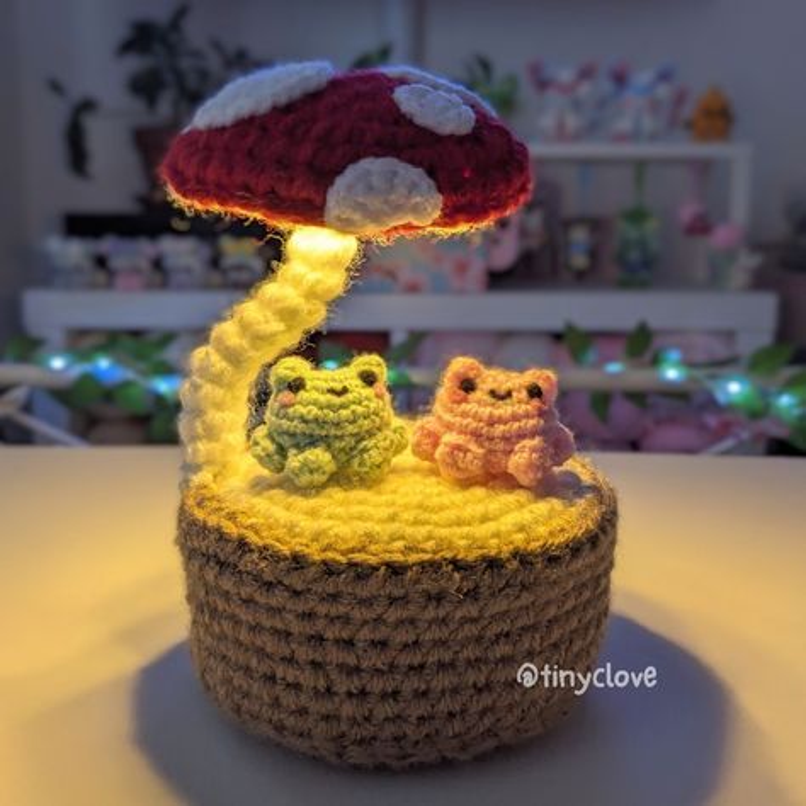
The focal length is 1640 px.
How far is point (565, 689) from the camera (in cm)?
45.9
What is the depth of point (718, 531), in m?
0.577
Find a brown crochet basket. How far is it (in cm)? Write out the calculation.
Pixel: (393, 640)
Opposite edges: (192, 643), (601, 636)
Size in pixels = √((601 - 192)² + (643 - 636)²) = 409 px
Actual size ≈ 11.1 cm
Distance = focal length × actual size / size in pixels = 1640 × 11.1 / 409 = 44.5 cm
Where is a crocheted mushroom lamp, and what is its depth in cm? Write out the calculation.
Pixel: (330, 471)
Opposite edges: (310, 63), (412, 762)
Size in pixels = √((412 - 310)² + (762 - 63)²) = 706 px
Actual size ≈ 19.2 cm
Distance = focal length × actual size / size in pixels = 1640 × 19.2 / 706 = 44.6 cm
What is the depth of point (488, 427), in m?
0.464
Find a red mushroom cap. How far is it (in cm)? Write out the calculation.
Pixel: (349, 153)
Opposite edges: (172, 143), (526, 160)
Size in pixels = √((526 - 172)² + (160 - 143)²) = 354 px
Actual size ≈ 9.5 cm
Distance = focal length × actual size / size in pixels = 1640 × 9.5 / 354 = 44.0 cm
